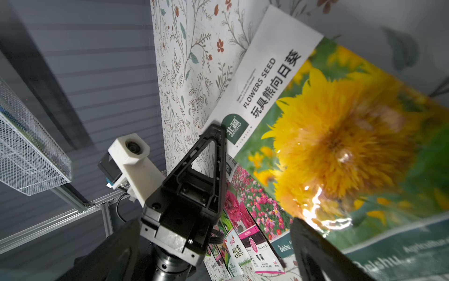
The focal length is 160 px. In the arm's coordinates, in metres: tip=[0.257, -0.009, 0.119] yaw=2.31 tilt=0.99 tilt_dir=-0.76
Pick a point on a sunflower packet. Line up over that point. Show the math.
Sunflower packet: pixel (339, 145)
Going straight down, the gripper lands at: (297, 175)
Error right in the picture ≈ 0.016 m
Error up in the picture ≈ 0.033 m
Picture right, in the arm's axes = (cos(yaw), sin(yaw)) = (cos(2.31), sin(2.31)) = (-0.674, 0.739)
Picture up, in the arm's axes = (-sin(yaw), cos(yaw)) = (-0.739, -0.674)
Move = error right · picture right + error up · picture up = 0.016 · (-0.674, 0.739) + 0.033 · (-0.739, -0.674) = (-0.035, -0.010) m
Target = tip + move = (0.257, -0.009) + (-0.035, -0.010) = (0.222, -0.019) m
Distance to move = √((-0.035)² + (-0.010)²) = 0.036 m
Lined up before the move (within 0.02 m)? 0.036 ≥ 0.02, so no
